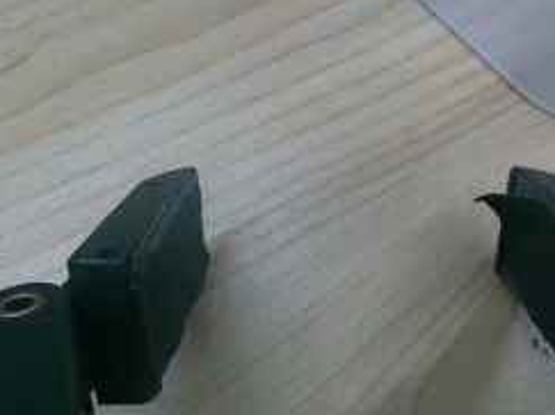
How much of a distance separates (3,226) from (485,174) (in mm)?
112

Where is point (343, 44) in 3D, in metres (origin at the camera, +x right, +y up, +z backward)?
(0.018, 0.044, -0.134)

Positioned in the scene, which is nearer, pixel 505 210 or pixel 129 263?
pixel 129 263

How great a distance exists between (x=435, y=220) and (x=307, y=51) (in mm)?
58

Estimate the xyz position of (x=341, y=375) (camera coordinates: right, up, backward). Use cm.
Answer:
(1.3, -3.4, -9.8)

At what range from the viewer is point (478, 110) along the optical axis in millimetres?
123

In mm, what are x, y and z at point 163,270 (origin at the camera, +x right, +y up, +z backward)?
(-17, -10, -77)

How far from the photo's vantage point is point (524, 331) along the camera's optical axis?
99 mm

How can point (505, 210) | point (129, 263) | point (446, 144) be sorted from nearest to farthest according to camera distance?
point (129, 263) → point (505, 210) → point (446, 144)

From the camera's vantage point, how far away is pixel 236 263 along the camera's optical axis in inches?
4.31

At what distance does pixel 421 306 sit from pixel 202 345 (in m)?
0.046

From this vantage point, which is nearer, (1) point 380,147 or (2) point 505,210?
(2) point 505,210

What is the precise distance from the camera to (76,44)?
0.139m

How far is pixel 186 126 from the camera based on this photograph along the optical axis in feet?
0.412

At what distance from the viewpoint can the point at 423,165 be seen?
0.117m

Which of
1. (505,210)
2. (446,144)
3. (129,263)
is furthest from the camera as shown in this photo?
(446,144)

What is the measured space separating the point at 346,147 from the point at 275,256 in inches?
1.29

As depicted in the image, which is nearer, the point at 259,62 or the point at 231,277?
the point at 231,277

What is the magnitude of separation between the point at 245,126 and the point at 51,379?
8.1 centimetres

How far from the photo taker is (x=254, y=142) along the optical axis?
12.2cm

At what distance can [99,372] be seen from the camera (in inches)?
2.88

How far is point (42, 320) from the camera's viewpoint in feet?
0.215

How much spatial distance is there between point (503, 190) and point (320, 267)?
4.7cm
